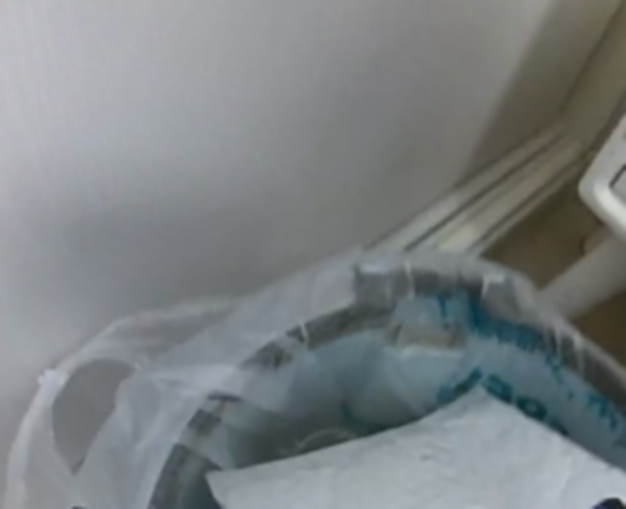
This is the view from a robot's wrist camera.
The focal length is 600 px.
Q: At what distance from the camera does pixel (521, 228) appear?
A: 27.2 inches
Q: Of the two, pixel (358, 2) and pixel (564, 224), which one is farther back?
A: pixel (564, 224)
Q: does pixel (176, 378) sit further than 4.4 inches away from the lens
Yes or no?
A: yes
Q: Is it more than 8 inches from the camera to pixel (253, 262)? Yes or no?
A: yes
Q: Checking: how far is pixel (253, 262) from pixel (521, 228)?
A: 17.1 inches
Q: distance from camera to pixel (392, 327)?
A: 10.1 inches
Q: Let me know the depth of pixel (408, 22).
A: 11.6 inches
